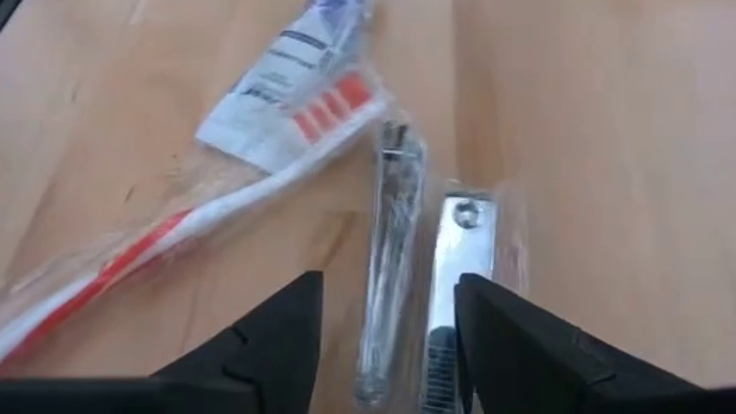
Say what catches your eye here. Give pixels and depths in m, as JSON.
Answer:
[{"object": "red-and-white toothbrush", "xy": [204, 217], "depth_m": 0.140}]

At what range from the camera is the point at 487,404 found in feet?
0.29

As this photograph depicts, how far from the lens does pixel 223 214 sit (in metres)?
0.14

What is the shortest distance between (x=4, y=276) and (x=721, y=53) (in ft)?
0.83

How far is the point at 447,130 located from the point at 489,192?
0.089 feet

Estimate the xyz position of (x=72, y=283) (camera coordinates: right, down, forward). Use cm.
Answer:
(-8.8, 2.3, 13.2)

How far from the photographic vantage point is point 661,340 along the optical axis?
0.12 metres

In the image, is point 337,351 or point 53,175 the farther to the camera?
point 53,175

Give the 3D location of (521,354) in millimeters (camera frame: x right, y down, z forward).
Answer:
(25, 24, 75)

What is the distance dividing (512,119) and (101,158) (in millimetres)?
143

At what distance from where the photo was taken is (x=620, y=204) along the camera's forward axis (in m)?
0.14

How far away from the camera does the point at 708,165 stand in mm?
144

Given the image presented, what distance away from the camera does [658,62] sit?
16.7cm

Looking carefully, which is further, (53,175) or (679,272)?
(53,175)

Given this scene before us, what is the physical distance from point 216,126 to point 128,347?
0.08 metres

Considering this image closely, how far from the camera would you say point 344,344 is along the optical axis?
0.12 m

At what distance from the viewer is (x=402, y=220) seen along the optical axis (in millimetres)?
126

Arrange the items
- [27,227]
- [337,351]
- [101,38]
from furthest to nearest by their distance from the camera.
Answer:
[101,38], [27,227], [337,351]
